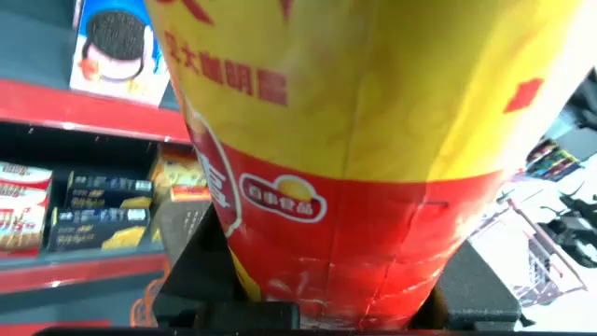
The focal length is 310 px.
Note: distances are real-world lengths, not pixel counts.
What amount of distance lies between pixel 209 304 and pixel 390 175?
0.053m

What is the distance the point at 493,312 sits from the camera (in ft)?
0.231

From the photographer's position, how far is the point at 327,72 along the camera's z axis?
0.123 ft

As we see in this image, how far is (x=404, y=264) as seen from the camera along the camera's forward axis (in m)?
0.061

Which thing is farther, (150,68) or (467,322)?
(150,68)

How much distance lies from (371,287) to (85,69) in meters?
0.377

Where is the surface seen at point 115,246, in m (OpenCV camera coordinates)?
(-0.352, 0.156, 0.597)

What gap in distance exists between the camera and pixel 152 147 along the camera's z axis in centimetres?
68.6

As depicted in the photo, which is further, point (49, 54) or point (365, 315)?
point (49, 54)

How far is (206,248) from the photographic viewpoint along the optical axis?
85 mm

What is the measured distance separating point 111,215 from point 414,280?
0.624m

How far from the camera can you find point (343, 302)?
7.0 cm

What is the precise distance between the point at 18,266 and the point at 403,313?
67.9 cm

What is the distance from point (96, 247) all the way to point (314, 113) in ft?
2.216

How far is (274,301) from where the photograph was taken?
0.075 m

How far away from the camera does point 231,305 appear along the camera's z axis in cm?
7.0

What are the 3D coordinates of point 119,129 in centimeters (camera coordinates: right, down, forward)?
(-21.5, -4.7, 37.4)

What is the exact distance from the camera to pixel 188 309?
0.236ft

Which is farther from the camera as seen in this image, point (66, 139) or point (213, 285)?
point (66, 139)

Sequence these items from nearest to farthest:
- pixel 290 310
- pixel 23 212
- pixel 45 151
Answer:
pixel 290 310, pixel 23 212, pixel 45 151

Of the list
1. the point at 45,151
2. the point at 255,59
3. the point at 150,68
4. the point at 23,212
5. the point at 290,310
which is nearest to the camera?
the point at 255,59

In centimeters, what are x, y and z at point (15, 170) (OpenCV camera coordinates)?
(-46.0, 0.5, 50.3)

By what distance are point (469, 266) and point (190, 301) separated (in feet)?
0.238
